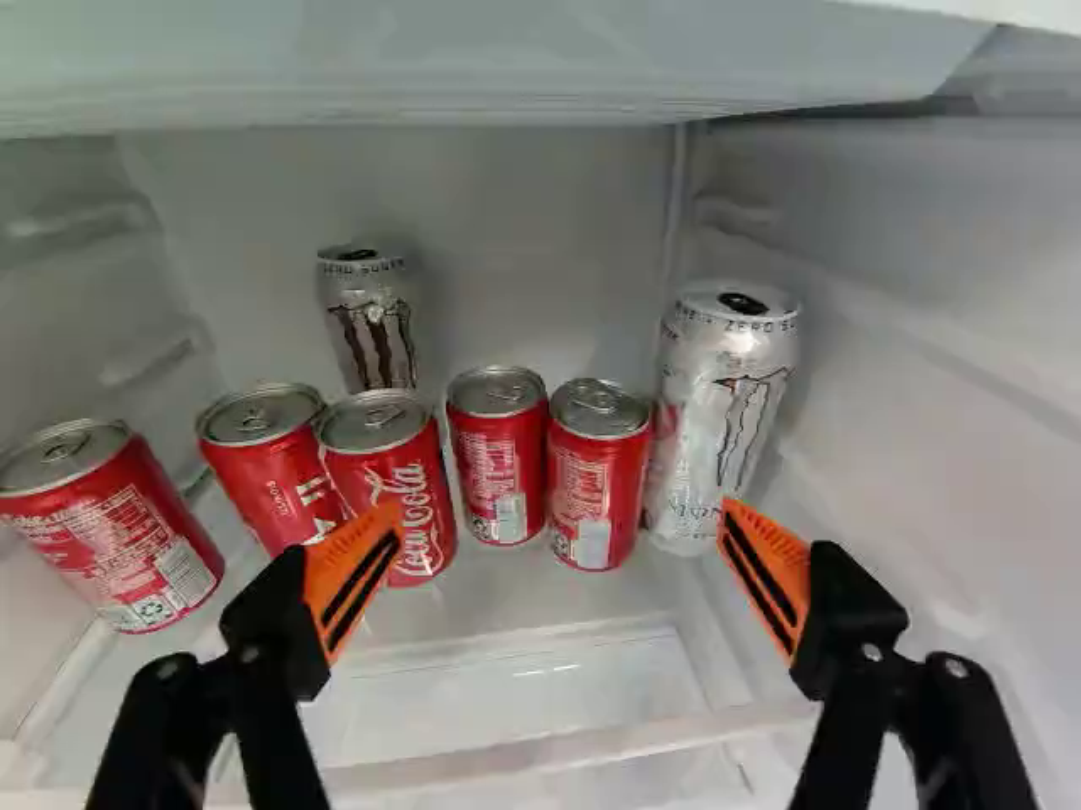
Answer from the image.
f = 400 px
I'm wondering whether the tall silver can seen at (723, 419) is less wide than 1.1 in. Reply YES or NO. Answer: NO
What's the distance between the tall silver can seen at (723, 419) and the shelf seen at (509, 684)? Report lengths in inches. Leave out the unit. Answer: 12.6
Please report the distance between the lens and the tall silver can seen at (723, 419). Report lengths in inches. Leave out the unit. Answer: 7.6
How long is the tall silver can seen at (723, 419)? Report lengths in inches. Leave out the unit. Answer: 5.8
